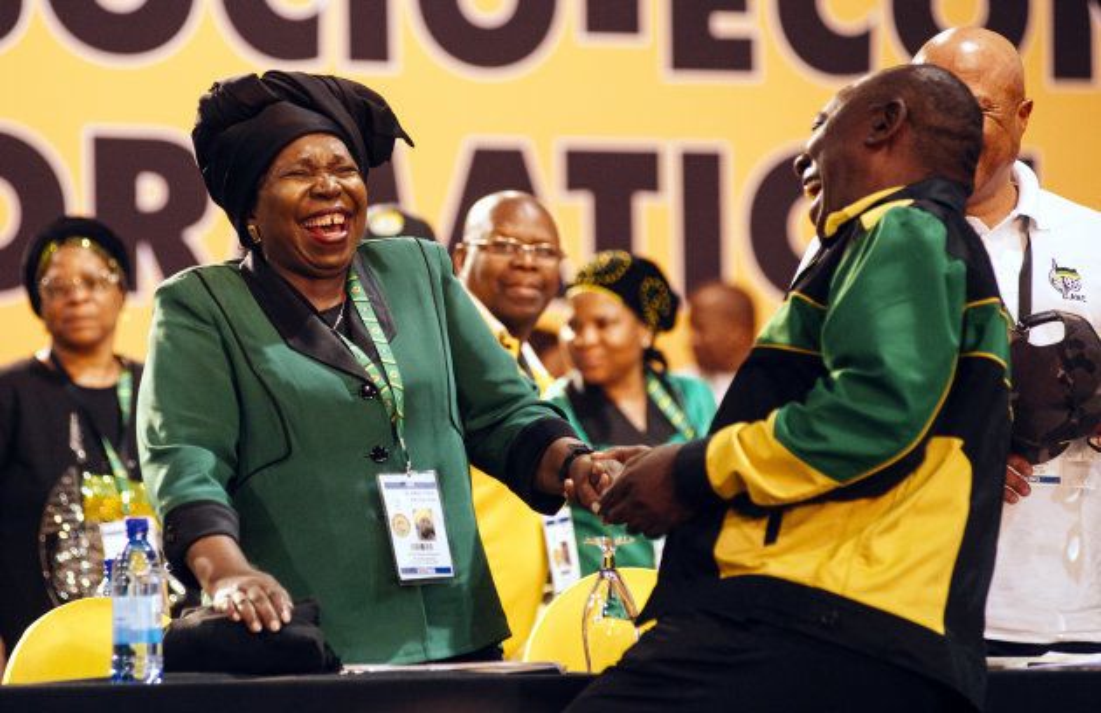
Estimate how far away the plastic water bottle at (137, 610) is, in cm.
605.6
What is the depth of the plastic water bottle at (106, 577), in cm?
1078.4
